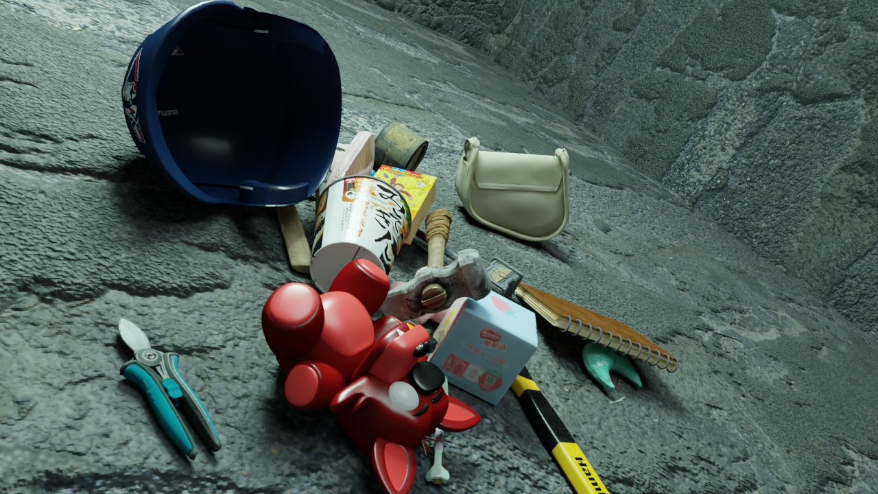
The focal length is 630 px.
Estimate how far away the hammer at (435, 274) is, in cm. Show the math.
Opposite edges: (445, 209), (388, 315)
Physical size across the line of sight ≈ 15.4 cm
Size in pixels = √((445 − 388)² + (315 − 209)²) = 120 px
Distance from the camera = focal length × physical size / size in pixels = 630 × 15.4 / 120 = 80.8 cm
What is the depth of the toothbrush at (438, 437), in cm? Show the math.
Opposite edges: (445, 379), (445, 482)
Physical size across the line of sight ≈ 10.3 cm
Size in pixels = 482 − 379 = 103 px
Distance from the camera = focal length × physical size / size in pixels = 630 × 10.3 / 103 = 63.0 cm
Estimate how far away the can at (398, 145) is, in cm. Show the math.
Opposite edges: (375, 145), (428, 145)
Physical size across the line of sight ≈ 9.7 cm
Size in pixels = 428 − 375 = 53 px
Distance from the camera = focal length × physical size / size in pixels = 630 × 9.7 / 53 = 115.3 cm
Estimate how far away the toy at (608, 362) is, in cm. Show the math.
Opposite edges: (592, 342), (638, 387)
Physical size across the line of sight ≈ 9.3 cm
Size in pixels = √((638 − 592)² + (387 − 342)²) = 64 px
Distance from the camera = focal length × physical size / size in pixels = 630 × 9.3 / 64 = 91.5 cm
